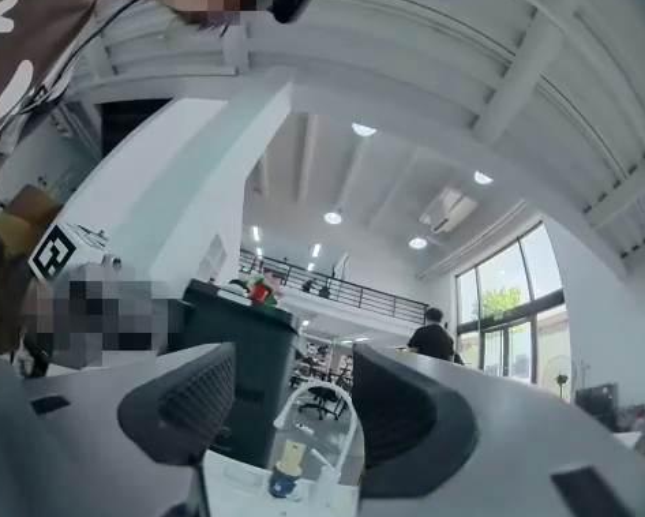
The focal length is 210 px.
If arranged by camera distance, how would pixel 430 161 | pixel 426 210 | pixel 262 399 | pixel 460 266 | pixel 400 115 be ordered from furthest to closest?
pixel 460 266
pixel 426 210
pixel 430 161
pixel 400 115
pixel 262 399

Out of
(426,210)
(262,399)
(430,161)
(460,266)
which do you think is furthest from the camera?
(460,266)

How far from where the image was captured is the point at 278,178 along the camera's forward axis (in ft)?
22.821

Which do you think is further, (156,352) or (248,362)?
(248,362)

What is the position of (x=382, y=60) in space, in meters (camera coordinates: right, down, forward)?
(0.474, -1.342, 1.058)

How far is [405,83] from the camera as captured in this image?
46.16 inches

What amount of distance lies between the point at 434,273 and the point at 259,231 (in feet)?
23.075

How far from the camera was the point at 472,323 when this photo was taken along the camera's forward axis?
221.70 inches

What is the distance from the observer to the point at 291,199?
7.852 meters

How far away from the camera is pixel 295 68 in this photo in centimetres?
117.9

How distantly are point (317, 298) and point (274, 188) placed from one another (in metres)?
4.410

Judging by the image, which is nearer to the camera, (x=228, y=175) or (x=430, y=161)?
(x=228, y=175)

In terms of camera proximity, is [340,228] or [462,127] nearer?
[462,127]

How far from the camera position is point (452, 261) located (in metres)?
6.701

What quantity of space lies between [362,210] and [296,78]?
639.8cm

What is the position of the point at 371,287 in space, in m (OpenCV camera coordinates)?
(1.842, 1.074, 7.709)

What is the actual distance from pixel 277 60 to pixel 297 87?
32.7 centimetres

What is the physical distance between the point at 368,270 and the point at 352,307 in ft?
5.170

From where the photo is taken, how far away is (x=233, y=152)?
74.1 cm

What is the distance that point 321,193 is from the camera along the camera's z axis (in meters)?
7.178

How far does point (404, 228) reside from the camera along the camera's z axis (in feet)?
24.595

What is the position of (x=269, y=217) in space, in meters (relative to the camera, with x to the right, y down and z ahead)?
(-2.085, -1.621, 7.788)

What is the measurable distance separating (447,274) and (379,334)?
3363mm
